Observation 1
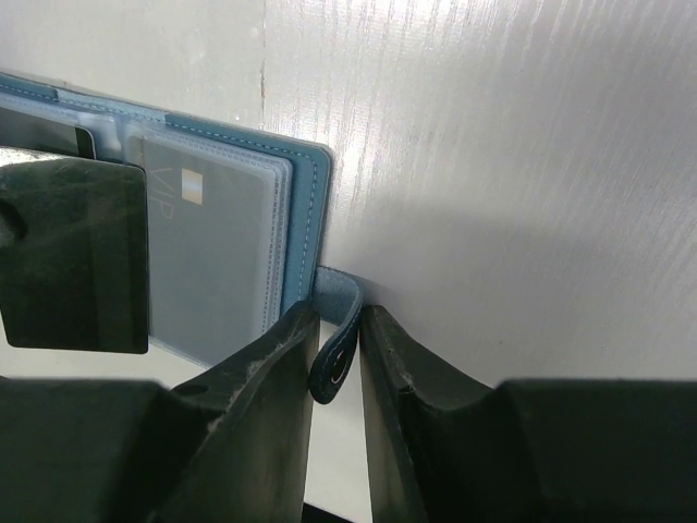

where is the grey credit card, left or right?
Left.
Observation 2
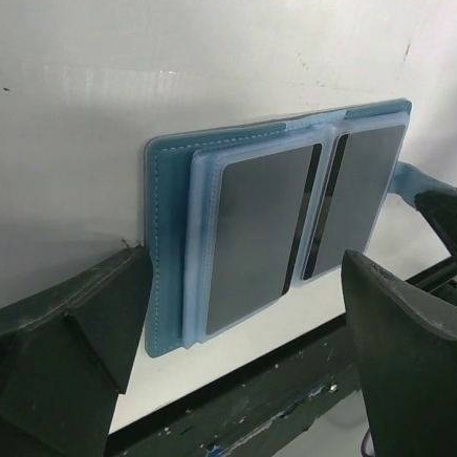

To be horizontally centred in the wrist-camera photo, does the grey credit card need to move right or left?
Left.
